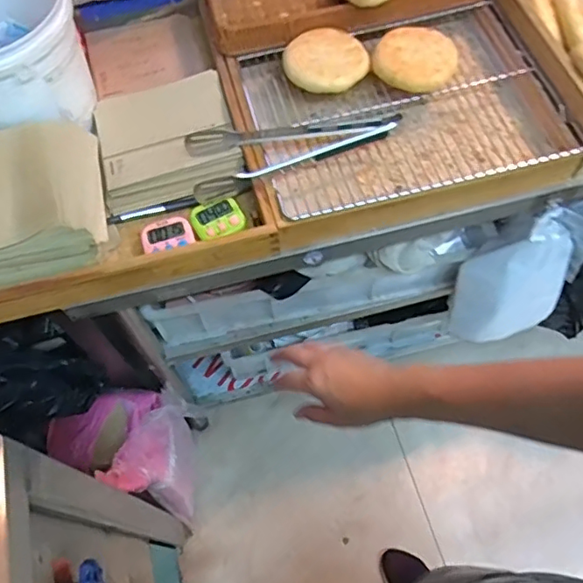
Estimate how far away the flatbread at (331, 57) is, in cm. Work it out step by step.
Edges: (281, 61), (370, 61)
Actual span ≈ 12.4 cm
Apparent span = 370 − 281 = 89 px
Focal length ≈ 560 px
Depth = focal length × actual span / apparent span = 560 × 12.4 / 89 = 78.0 cm
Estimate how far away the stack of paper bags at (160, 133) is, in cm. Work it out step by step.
Edges: (102, 160), (231, 123)
Actual span ≈ 18.7 cm
Apparent span = √((231 − 102)² + (160 − 123)²) = 134 px
Depth = focal length × actual span / apparent span = 560 × 18.7 / 134 = 78.1 cm
